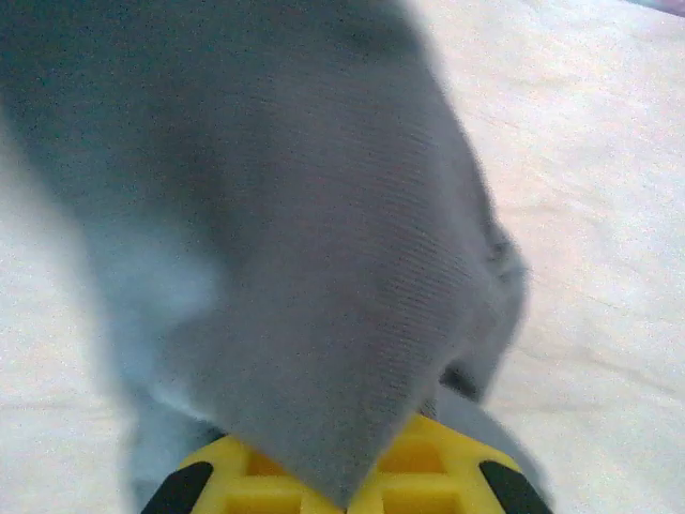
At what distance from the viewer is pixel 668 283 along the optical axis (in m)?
0.279

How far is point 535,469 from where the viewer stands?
0.787ft

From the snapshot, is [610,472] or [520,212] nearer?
[610,472]

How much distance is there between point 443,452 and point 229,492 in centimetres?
3.3

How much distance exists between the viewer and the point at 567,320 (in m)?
0.276

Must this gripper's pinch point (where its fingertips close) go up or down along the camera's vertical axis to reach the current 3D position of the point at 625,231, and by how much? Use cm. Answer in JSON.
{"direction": "up", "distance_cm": 5.4}

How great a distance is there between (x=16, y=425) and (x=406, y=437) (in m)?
0.326

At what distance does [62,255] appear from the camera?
34.4cm

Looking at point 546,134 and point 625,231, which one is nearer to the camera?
point 625,231

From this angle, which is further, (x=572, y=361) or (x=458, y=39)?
(x=458, y=39)

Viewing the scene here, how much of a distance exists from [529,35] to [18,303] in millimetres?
505

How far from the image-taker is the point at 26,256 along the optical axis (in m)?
0.348

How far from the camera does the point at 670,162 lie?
0.319 meters

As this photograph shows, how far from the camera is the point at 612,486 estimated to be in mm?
232

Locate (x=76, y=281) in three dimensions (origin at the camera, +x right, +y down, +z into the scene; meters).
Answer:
(-0.207, 0.018, 0.331)

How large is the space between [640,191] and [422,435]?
0.330 meters

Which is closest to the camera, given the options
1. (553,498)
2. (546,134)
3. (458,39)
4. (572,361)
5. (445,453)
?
(445,453)

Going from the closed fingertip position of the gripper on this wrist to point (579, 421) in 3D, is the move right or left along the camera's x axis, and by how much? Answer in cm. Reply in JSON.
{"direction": "right", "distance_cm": 14.3}

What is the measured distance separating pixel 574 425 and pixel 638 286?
10.7cm

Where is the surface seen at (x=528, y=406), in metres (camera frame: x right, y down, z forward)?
(0.117, 0.091, 0.256)

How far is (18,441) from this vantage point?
28.0 centimetres

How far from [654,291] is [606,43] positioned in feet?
0.804

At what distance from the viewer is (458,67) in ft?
1.276

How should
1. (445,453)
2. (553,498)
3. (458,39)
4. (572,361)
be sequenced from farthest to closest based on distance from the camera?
(458,39)
(572,361)
(553,498)
(445,453)

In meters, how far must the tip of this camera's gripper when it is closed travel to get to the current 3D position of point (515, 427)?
0.201

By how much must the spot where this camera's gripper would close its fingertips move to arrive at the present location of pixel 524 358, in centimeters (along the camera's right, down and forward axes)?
(11.9, 2.9, 17.5)

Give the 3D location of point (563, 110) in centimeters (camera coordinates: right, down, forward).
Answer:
(19.1, -12.5, 35.3)
